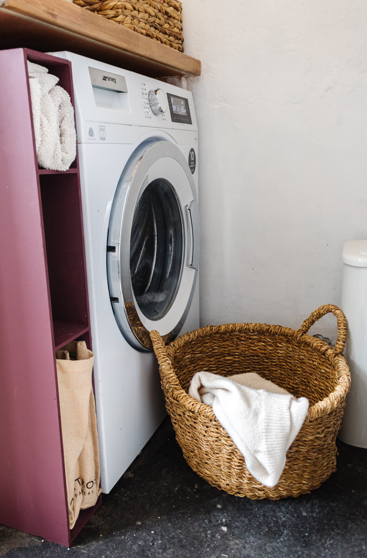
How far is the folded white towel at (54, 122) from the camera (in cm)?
91.2
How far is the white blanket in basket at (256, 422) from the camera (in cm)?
109.7
